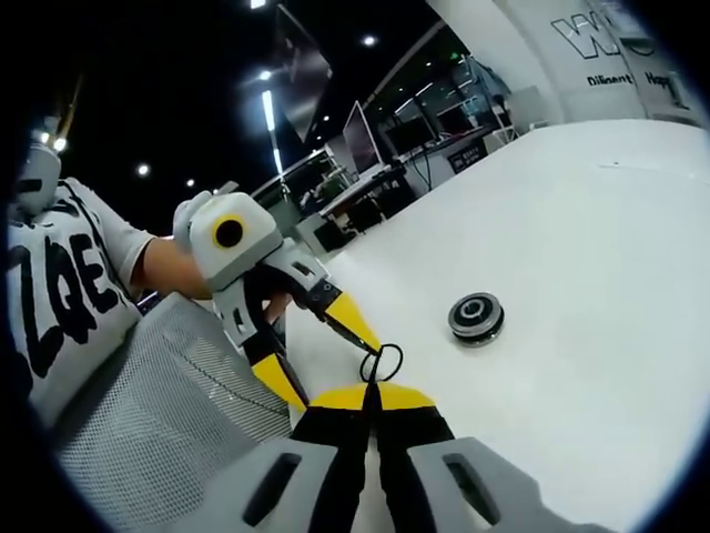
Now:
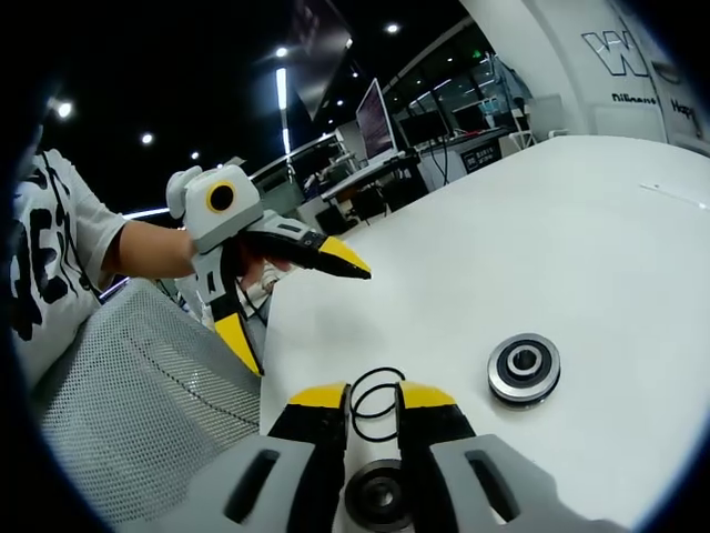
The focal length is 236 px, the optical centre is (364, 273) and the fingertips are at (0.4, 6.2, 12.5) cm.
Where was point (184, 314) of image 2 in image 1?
[216, 323]
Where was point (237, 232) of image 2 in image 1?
[255, 265]
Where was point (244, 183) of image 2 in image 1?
[253, 215]
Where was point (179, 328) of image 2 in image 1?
[213, 333]
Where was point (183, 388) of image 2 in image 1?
[222, 381]
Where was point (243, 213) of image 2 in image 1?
[256, 246]
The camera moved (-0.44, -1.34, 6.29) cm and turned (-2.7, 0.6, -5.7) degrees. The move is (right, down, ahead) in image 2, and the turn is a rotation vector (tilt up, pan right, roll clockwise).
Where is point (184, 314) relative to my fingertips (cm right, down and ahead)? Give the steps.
Same point in image 1: (216, 323)
Lens distortion: too large to triangulate
Depth ≈ 21.2 cm
Right of the camera ≈ -20.9 cm
Down from the camera ≈ 4.9 cm
From the fingertips = (right, down, depth) - fingertips = (-20.9, 4.9, 21.2) - (0.4, 6.2, 12.5) = (-21.3, -1.3, 8.7) cm
Is that point where the fingertips would close? no
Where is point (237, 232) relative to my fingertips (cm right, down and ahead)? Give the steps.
Same point in image 1: (255, 265)
Lens distortion: too large to triangulate
Depth ≈ 20.0 cm
Right of the camera ≈ -12.1 cm
Down from the camera ≈ -3.9 cm
From the fingertips = (right, down, depth) - fingertips = (-12.1, -3.9, 20.0) - (0.4, 6.2, 12.5) = (-12.5, -10.1, 7.5) cm
Is that point where the fingertips would close? no
